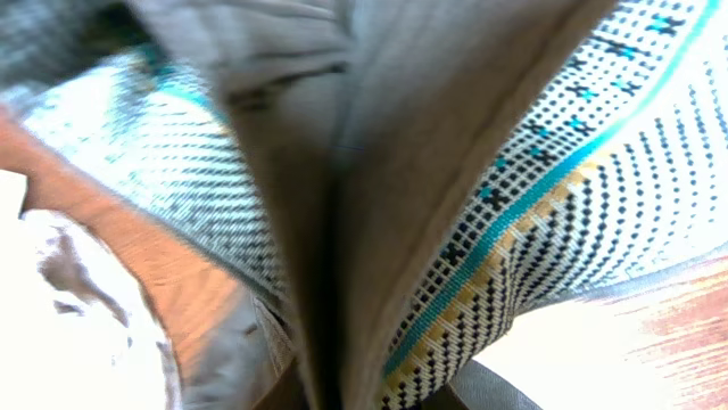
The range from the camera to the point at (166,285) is 13.0 inches.
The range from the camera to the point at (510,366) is 11.5 inches.
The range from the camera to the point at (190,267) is 12.9 inches.
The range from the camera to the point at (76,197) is 13.4 inches.
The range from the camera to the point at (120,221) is 13.2 inches.
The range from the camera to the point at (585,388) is 11.3 inches.
